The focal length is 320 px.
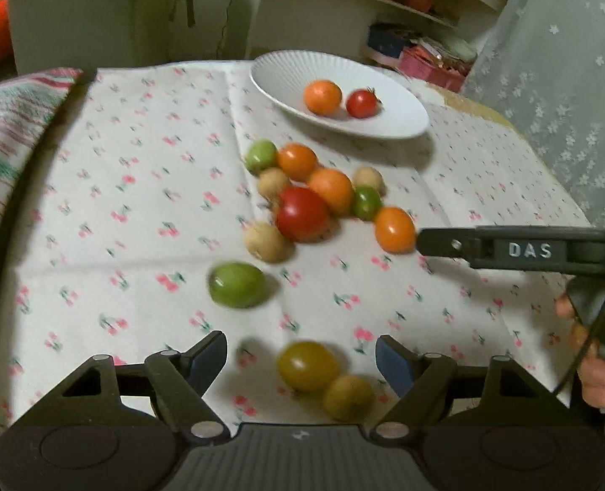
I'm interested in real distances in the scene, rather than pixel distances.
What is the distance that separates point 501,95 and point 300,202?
3.639ft

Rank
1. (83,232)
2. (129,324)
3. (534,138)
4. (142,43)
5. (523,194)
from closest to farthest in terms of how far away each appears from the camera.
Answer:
(129,324), (83,232), (142,43), (523,194), (534,138)

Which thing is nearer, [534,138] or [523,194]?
[523,194]

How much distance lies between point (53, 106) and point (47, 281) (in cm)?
21.4

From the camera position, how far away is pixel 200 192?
0.778 ft

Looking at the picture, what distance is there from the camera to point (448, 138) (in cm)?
41.7

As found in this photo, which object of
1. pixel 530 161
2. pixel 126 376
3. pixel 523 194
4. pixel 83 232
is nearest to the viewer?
pixel 126 376

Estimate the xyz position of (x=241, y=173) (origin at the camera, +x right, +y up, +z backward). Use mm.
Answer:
(-51, 61, -259)

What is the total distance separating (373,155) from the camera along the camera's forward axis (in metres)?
0.323

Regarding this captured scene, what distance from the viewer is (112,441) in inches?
1.82

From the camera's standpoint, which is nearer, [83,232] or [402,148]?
[83,232]

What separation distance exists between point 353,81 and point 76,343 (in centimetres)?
42.4

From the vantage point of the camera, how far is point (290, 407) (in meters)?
0.156

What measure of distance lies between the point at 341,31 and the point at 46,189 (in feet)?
4.586

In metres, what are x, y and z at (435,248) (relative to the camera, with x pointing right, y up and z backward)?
(0.084, -0.001, -0.186)

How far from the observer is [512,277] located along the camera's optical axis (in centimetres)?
26.1

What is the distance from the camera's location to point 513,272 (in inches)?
10.44

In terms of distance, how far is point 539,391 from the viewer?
6.2 cm

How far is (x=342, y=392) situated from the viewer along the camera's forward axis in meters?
0.147

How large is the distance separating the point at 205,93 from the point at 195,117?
2.29 inches

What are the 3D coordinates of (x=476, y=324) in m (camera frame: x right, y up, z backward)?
(0.139, -0.061, -0.217)

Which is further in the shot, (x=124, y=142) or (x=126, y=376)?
(x=124, y=142)

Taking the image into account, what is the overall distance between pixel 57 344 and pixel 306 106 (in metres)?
0.325
